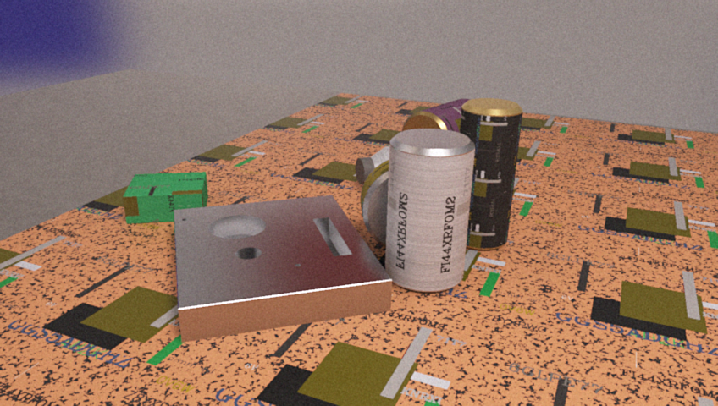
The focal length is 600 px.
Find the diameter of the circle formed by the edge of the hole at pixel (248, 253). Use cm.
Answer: 2.1
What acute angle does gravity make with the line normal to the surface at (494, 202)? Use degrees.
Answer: 90
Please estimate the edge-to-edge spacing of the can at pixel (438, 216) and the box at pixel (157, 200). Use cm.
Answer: 20.7
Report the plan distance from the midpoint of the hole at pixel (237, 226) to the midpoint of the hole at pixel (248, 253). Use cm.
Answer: 5.5
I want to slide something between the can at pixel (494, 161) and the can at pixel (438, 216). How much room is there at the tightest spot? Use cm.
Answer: 3.4
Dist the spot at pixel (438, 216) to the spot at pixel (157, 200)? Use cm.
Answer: 29.6
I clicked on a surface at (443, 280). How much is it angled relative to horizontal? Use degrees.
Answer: 90
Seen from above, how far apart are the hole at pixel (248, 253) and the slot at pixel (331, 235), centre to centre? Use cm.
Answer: 7.5
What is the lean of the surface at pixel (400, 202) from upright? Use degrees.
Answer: 0
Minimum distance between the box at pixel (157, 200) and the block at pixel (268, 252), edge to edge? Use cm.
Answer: 3.0
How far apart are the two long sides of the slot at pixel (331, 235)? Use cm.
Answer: 1.5
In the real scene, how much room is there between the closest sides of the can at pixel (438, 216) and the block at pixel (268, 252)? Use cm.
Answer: 1.2
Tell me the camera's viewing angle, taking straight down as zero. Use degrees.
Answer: 68
